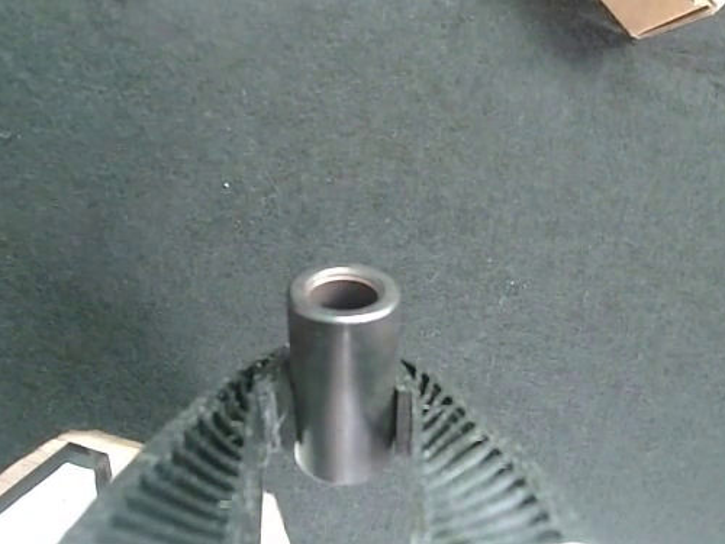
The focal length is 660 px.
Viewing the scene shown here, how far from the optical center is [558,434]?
262mm

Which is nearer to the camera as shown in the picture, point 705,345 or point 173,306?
point 173,306

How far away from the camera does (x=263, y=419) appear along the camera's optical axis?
0.113 metres

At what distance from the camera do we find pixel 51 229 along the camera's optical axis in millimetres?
212

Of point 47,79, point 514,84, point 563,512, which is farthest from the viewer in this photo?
point 514,84

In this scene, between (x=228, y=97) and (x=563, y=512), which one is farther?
(x=228, y=97)

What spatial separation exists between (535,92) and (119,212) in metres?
0.157

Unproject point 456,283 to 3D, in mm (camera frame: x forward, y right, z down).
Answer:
(247, 35, 4)

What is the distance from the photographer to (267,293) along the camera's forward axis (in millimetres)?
230

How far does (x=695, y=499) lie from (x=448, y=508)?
235 mm

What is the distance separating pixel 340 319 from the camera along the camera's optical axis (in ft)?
0.355

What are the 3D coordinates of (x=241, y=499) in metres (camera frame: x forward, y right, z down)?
(0.093, -0.017, 0.032)

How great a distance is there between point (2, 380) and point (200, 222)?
0.081 metres

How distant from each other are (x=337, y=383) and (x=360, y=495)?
0.472 ft

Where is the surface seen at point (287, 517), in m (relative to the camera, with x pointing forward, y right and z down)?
(0.238, -0.027, 0.089)

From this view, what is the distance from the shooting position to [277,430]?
118 mm

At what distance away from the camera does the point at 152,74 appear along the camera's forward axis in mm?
217

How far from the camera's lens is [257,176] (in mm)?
227

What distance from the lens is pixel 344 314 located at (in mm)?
109

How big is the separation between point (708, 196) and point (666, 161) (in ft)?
0.080

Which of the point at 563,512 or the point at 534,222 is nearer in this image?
the point at 563,512

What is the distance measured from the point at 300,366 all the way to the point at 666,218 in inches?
8.03

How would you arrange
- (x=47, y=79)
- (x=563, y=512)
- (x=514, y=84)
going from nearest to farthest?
(x=563, y=512)
(x=47, y=79)
(x=514, y=84)
